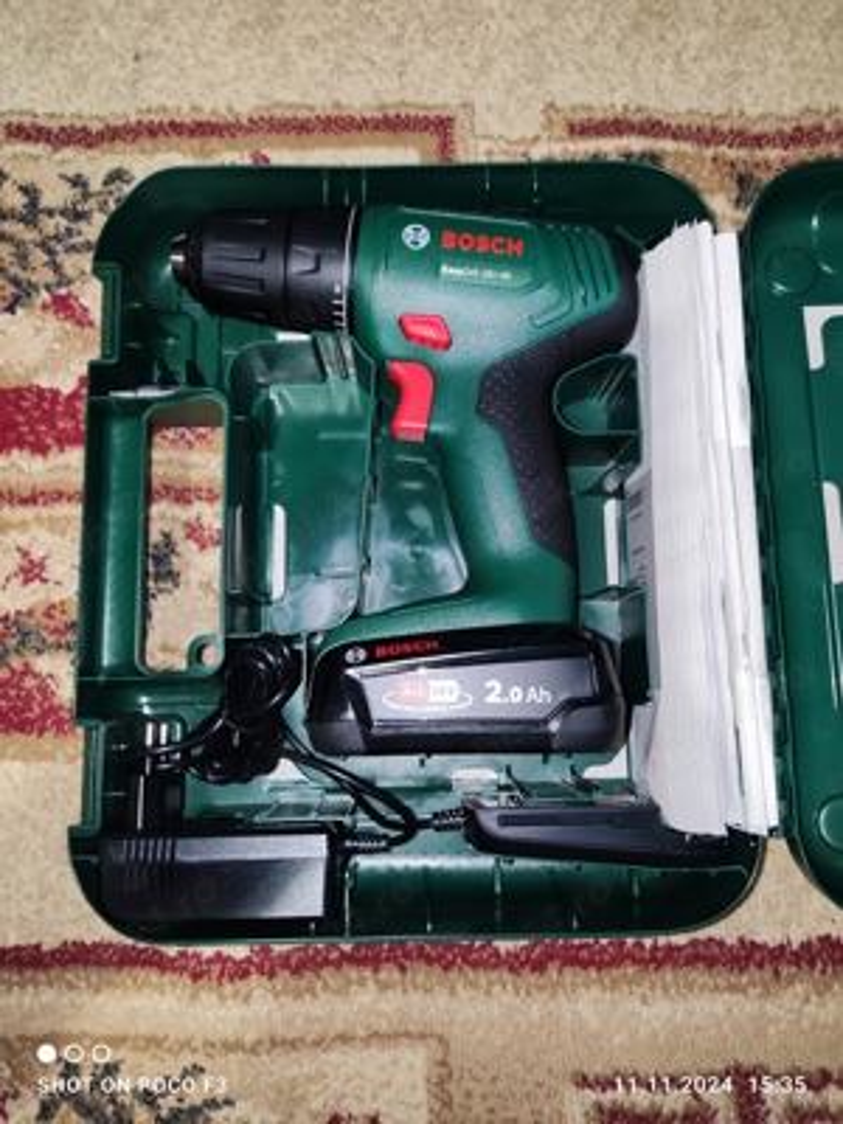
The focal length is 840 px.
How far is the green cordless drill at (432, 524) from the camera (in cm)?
32.9
